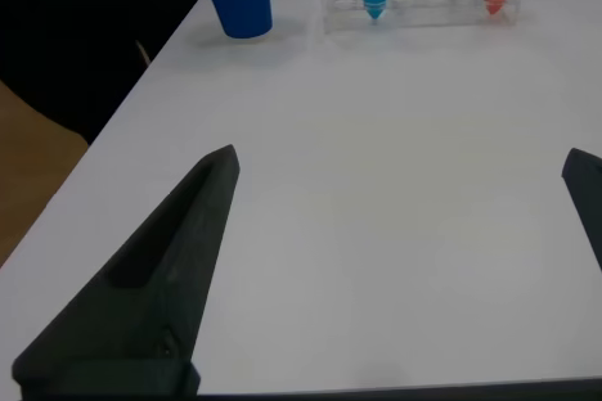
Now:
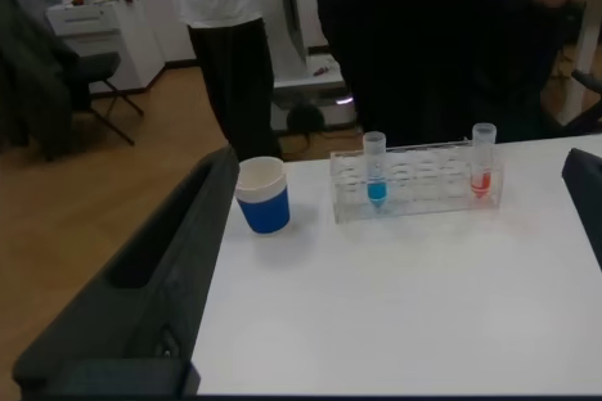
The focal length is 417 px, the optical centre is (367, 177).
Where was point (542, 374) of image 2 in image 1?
[562, 155]
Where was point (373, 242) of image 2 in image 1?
[368, 49]
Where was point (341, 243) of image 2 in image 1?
[330, 49]
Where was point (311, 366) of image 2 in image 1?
[289, 145]
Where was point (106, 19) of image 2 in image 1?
out of view
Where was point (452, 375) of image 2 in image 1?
[455, 154]
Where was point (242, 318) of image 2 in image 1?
[210, 107]
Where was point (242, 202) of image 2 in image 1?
out of view
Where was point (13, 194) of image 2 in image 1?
out of view
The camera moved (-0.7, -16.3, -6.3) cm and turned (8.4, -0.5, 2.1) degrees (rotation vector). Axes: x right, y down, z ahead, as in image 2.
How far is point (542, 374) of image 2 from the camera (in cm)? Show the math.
In image 1: (562, 155)
Lens distortion: small
Without the rotation = (562, 155) rotated by (-8.4, 0.5, -2.1) degrees = (567, 209)
Parallax in y = 209 - 374 = -165 px
Pixels from centre = 209 - 177 = 32 px
Depth = (focal length × move down - pixels from centre × move ahead) / parallax = (417 × (-16.3) - 32 × (-6.3)) / (-165) = (-6797.1 - (-201.6)) / (-165) = -6595.5 / (-165) = 40.0 cm
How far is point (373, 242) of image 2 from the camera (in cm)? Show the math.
In image 1: (368, 49)
Lens distortion: small
Without the rotation = (368, 49) rotated by (-8.4, 0.5, -2.1) degrees = (368, 113)
Parallax in y = 113 - 242 = -129 px
Pixels from centre = 113 - 177 = -64 px
Depth = (focal length × move down - pixels from centre × move ahead) / parallax = (417 × (-16.3) - (-64) × (-6.3)) / (-129) = (-6797.1 - 403.2) / (-129) = -7200.3 / (-129) = 55.8 cm
